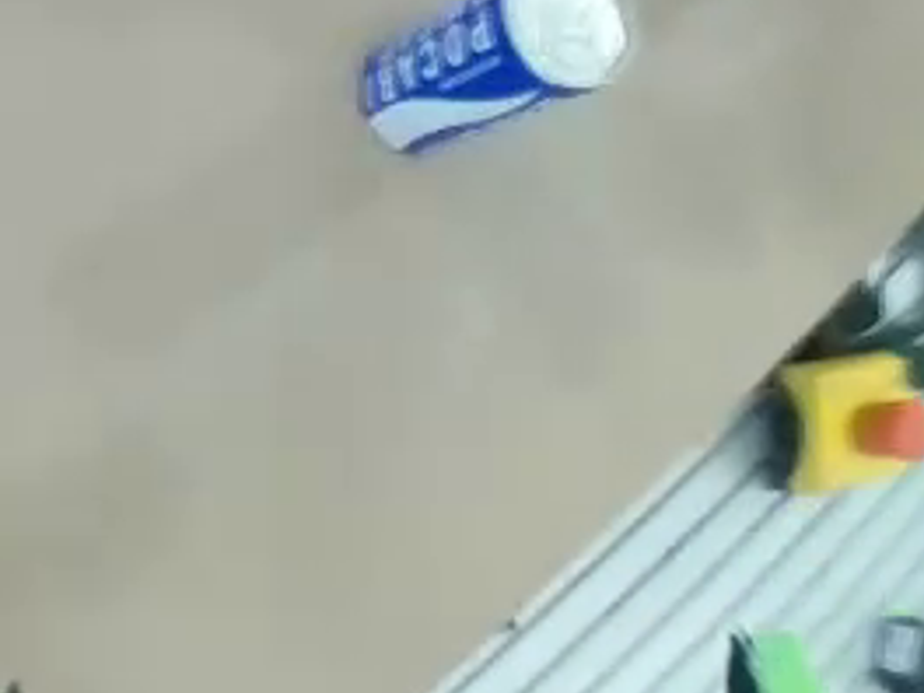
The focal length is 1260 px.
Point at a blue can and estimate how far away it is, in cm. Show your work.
Location: (498, 43)
Opposite edges: (456, 2), (527, 110)
Size in the image = √((527 - 456)² + (110 - 2)²) = 129 px
Physical size ≈ 4.7 cm
Distance from the camera = focal length · physical size / size in the image = 1260 · 4.7 / 129 = 45.9 cm
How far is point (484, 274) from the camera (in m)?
0.546
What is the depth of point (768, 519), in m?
0.773
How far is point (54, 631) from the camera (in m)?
0.471
